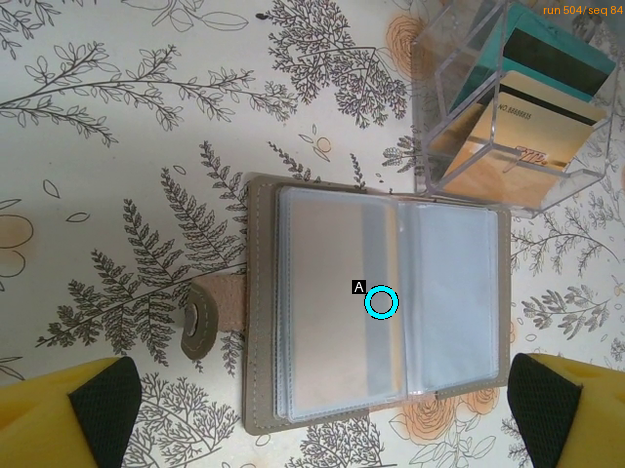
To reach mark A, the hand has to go right.
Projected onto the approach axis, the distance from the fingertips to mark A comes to seven centimetres.
